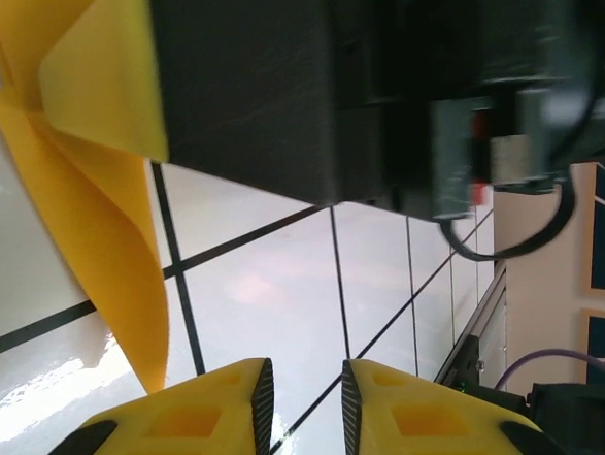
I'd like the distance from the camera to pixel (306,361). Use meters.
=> 0.206 m
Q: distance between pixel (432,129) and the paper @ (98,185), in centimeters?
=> 9.0 cm
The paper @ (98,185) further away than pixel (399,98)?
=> yep
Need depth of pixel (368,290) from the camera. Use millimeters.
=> 259 mm
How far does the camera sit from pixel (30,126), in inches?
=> 4.0 in
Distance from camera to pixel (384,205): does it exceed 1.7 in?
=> yep
